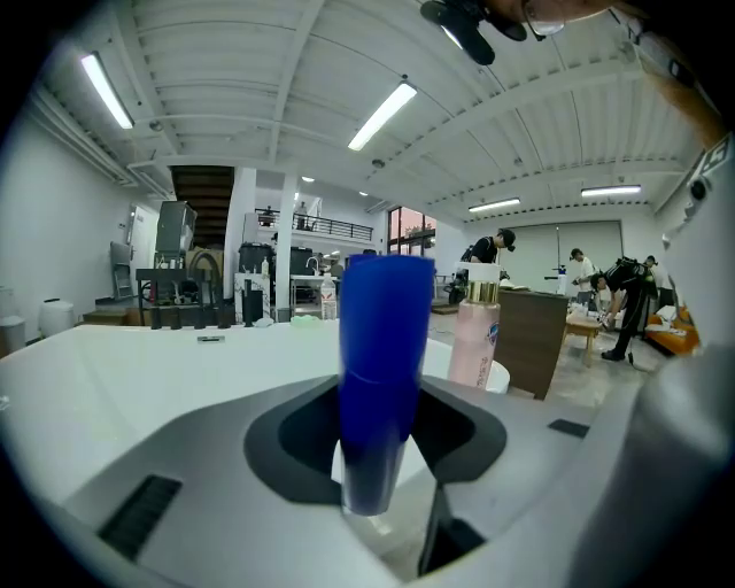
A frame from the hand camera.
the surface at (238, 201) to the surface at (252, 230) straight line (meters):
1.02
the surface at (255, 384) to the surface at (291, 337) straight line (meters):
0.27
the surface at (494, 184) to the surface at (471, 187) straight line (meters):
0.48
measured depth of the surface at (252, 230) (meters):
3.34
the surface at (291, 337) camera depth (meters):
0.57
